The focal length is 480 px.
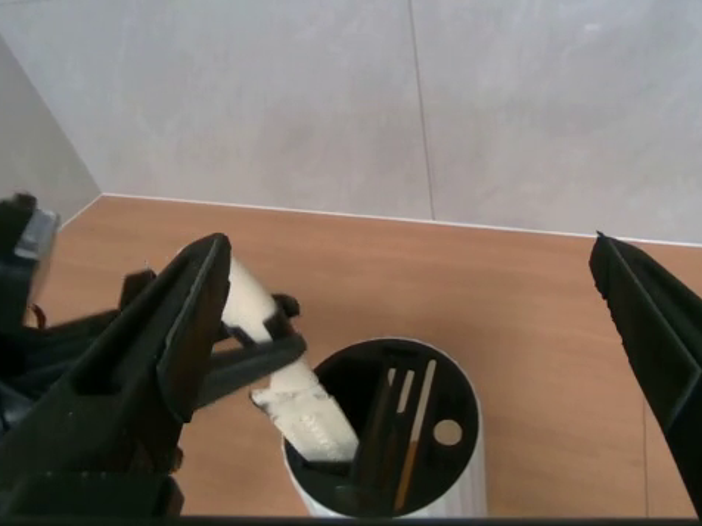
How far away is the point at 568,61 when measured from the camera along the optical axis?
55.3cm

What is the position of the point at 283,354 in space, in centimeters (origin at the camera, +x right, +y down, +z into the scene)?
(-4.1, 5.6, 29.6)

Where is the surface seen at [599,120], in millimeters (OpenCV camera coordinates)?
(317, -183, 584)

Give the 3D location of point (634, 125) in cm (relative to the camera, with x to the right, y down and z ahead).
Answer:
(35.6, -17.3, 57.2)

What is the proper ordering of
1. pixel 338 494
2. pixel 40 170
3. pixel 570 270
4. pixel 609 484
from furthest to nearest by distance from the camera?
1. pixel 40 170
2. pixel 570 270
3. pixel 609 484
4. pixel 338 494

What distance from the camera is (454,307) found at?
2.293 ft

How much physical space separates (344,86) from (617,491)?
2.018 ft

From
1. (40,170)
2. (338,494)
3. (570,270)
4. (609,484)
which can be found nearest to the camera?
(338,494)

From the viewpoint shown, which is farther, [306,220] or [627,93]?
[306,220]

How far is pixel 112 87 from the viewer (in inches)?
35.45

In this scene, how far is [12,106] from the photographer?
2.998ft

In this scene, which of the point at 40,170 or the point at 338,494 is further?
the point at 40,170

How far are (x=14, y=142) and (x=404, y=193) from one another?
0.75 m

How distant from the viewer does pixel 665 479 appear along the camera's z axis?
45.8cm

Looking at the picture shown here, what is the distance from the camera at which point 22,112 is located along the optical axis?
36.59 inches

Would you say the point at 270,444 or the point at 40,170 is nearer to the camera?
the point at 270,444

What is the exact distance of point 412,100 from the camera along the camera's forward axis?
0.68m

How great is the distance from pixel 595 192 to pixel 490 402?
0.34 meters

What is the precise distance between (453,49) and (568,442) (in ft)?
1.62

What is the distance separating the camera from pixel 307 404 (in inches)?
12.44

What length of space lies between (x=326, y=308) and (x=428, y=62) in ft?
1.28

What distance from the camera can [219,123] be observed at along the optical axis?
2.802 feet

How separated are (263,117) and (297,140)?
2.67 inches
